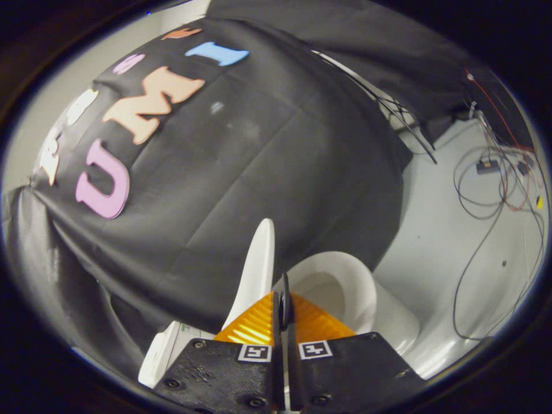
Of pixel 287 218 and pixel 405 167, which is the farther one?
pixel 405 167

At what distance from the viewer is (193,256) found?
554mm

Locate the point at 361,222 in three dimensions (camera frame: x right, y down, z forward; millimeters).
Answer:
(288, 60, 578)

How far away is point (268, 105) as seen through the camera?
511 mm

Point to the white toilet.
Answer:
(363, 298)

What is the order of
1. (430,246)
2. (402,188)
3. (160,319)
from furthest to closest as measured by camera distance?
(402,188) > (160,319) > (430,246)

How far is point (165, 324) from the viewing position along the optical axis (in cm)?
47.9

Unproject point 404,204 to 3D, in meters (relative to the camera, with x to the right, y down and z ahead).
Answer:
(0.522, -0.013, 0.623)

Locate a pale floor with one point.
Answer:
[444, 241]

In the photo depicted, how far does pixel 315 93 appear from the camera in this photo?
510 millimetres

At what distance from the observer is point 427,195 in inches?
20.85

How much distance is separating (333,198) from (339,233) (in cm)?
13.6

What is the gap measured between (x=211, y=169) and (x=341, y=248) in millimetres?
505

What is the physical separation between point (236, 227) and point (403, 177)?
2.661 feet

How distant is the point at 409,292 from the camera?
1.129 ft

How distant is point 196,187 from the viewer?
532 mm

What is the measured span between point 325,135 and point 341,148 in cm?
7.2

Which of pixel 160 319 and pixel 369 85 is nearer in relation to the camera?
pixel 160 319

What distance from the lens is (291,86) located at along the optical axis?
500 mm
